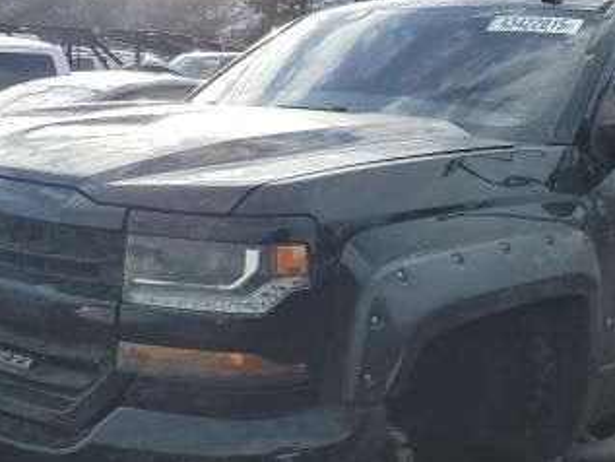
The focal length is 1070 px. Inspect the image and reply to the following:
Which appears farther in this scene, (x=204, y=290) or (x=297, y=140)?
(x=297, y=140)

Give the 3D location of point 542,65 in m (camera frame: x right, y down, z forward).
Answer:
(0.81, -0.57, 3.72)

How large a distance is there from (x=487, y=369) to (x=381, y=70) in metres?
1.24

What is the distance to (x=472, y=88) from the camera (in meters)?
3.70

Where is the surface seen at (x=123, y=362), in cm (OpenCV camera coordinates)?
(-43, 31, 251)

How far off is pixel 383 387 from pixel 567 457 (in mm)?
1191

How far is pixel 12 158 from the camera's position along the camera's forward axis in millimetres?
2880

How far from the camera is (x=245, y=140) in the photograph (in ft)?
9.87

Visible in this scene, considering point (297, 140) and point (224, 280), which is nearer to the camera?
point (224, 280)

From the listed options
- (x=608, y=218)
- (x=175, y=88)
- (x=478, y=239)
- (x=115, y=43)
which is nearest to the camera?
(x=478, y=239)

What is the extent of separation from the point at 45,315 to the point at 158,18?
185 feet

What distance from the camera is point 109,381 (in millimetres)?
2519

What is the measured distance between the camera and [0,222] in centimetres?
272

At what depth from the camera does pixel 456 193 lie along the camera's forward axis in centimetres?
292

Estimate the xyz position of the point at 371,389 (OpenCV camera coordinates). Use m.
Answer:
(0.15, 0.38, 2.54)

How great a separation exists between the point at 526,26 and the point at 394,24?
1.79 feet

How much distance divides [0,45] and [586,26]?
824cm

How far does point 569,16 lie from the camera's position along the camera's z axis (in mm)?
3937

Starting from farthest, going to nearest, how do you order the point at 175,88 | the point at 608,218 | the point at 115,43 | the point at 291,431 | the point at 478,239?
the point at 115,43 > the point at 175,88 > the point at 608,218 > the point at 478,239 > the point at 291,431

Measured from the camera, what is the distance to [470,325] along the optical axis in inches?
119

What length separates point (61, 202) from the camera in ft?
8.55

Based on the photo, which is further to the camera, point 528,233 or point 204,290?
point 528,233

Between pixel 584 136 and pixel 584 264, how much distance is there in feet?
1.54
